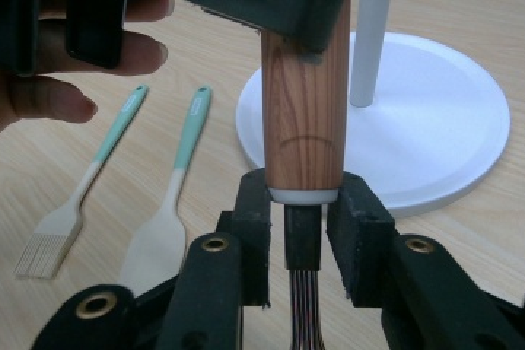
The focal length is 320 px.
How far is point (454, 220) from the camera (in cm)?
19.6
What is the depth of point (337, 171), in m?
0.087
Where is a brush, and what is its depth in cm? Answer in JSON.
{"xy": [80, 197], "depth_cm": 24.7}
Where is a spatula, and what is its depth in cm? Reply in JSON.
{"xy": [171, 197], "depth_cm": 23.4}
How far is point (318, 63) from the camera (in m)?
0.077
